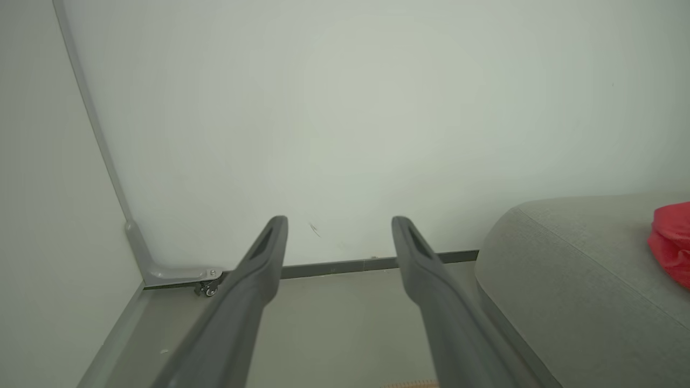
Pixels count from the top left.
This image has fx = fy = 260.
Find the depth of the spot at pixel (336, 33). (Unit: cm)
About 58.5 cm.

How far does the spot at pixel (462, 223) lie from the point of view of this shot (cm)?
Maybe 88.9 cm.

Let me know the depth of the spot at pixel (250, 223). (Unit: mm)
About 769 mm.

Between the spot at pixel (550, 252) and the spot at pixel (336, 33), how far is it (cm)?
64.7 cm or so.

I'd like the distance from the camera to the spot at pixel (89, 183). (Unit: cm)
55.8 cm.

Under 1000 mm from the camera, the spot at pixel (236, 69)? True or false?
true

